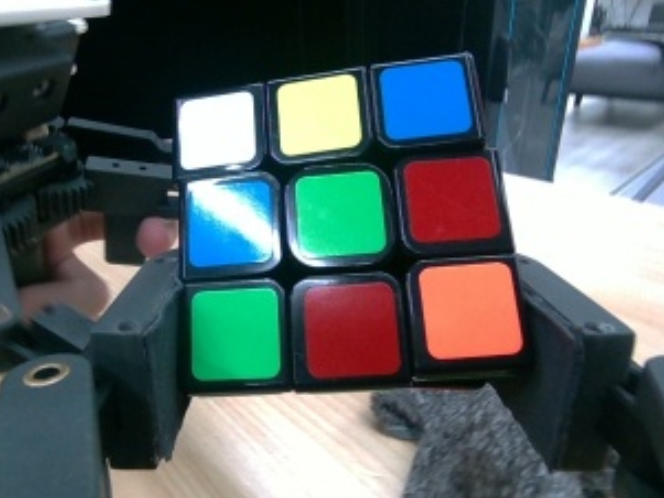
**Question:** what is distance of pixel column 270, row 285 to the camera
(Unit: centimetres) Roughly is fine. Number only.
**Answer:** 8

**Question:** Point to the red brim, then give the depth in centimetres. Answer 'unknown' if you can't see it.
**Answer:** unknown

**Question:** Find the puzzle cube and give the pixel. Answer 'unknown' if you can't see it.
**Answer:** column 345, row 223

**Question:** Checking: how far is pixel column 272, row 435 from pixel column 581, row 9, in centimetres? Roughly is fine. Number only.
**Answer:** 193

